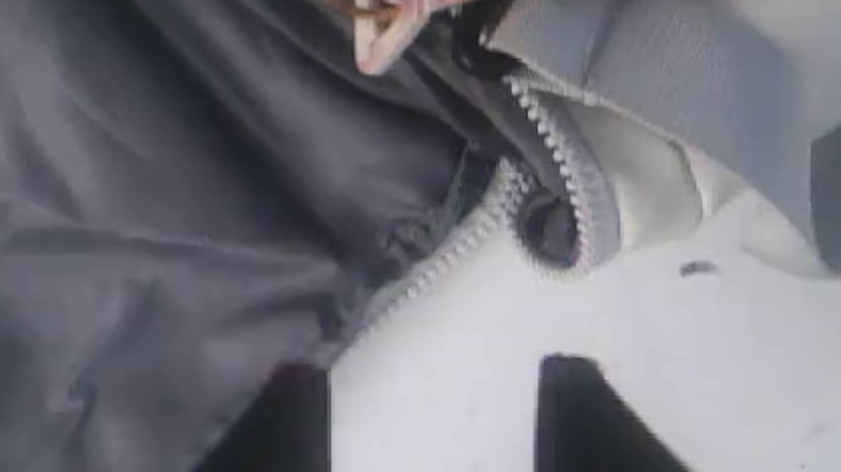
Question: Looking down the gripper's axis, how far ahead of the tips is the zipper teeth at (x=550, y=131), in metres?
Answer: 0.091 m

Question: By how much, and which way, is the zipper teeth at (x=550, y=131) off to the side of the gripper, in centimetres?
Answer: right: 2.6 cm

